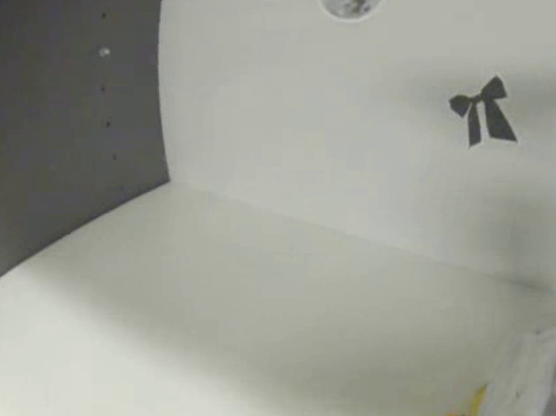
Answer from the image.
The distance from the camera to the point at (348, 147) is 28.4 cm.
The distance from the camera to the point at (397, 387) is 18.2 cm.
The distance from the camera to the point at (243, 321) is 23.3 cm.
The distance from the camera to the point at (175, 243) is 31.4 cm.
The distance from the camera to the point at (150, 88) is 33.1 cm.
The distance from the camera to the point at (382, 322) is 22.9 cm.
